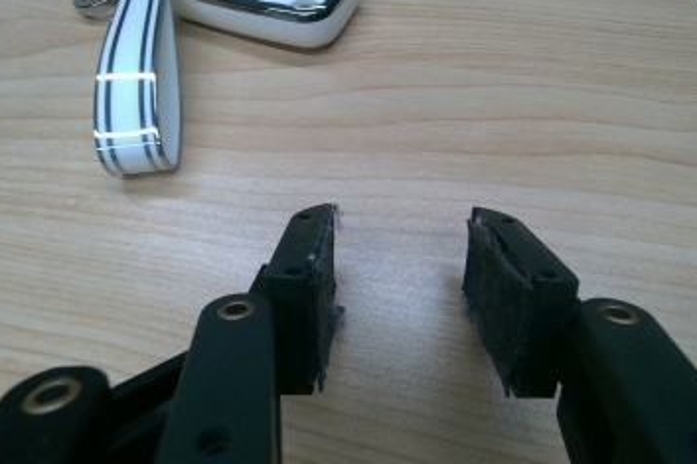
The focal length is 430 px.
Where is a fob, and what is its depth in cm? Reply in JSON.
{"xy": [271, 12], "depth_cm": 14.5}
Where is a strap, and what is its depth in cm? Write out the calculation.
Pixel: (135, 83)
Edges: (95, 82), (178, 82)
Span in the image = 178 - 95 = 83 px
Real span ≈ 2.4 cm
Depth = focal length * real span / span in the image = 430 * 2.4 / 83 = 12.4 cm
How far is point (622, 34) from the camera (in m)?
0.17
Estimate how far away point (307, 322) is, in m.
0.07
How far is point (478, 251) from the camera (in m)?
0.09
